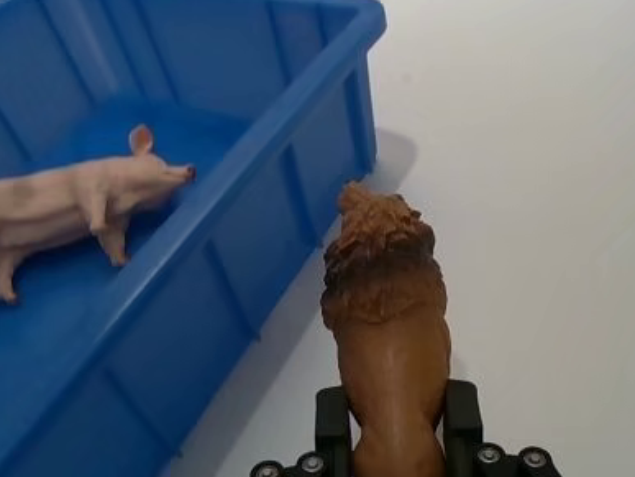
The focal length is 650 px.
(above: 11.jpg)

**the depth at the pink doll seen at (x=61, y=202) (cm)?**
26.4

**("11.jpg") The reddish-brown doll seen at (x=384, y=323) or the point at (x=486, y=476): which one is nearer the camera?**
point at (x=486, y=476)

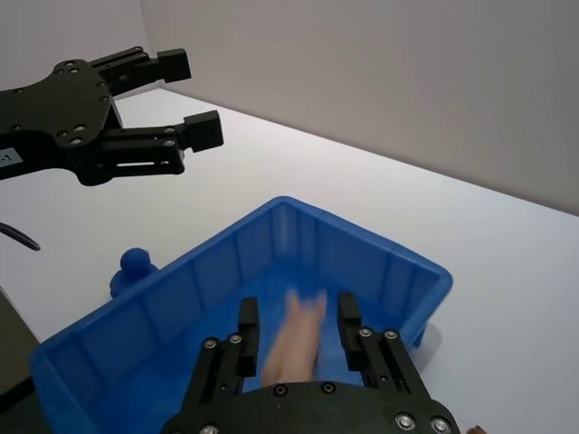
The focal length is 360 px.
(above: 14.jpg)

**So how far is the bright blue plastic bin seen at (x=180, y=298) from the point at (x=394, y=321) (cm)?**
18.7

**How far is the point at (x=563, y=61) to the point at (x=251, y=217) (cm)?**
37.6

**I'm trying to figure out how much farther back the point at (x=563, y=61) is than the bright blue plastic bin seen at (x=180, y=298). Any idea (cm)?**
8.9

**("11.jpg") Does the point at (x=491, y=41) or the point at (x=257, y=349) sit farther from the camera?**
point at (x=491, y=41)

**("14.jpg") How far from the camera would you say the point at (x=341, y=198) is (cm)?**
48.2

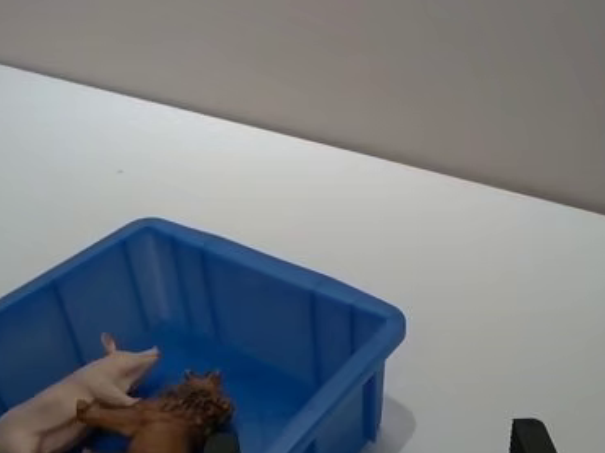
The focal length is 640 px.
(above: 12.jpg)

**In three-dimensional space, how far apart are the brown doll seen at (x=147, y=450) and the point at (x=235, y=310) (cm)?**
9.5

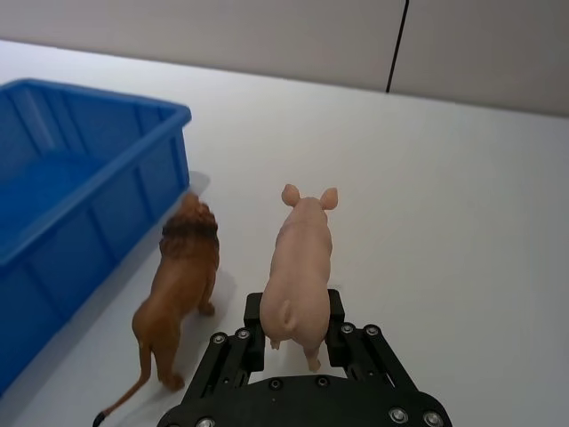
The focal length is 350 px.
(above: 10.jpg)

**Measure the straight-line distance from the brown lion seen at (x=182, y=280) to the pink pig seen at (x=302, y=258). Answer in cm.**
6.6

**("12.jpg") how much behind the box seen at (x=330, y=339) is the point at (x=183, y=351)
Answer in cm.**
5.5

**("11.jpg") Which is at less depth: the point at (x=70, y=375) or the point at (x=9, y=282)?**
point at (x=70, y=375)

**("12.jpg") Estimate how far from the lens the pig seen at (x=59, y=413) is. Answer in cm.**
31.1

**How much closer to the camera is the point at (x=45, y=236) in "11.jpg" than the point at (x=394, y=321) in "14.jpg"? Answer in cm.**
5.0

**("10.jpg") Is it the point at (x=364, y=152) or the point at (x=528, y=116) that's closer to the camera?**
point at (x=364, y=152)

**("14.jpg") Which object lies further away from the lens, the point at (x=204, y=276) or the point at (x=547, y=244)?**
point at (x=547, y=244)

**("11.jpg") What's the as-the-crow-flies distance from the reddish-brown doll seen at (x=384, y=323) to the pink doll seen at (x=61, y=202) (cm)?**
15.8

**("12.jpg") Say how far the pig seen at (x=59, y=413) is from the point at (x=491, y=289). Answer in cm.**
27.6

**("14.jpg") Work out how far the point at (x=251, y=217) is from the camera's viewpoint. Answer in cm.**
33.0

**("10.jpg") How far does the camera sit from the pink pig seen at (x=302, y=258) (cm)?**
16.0

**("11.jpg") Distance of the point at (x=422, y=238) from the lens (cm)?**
17.0

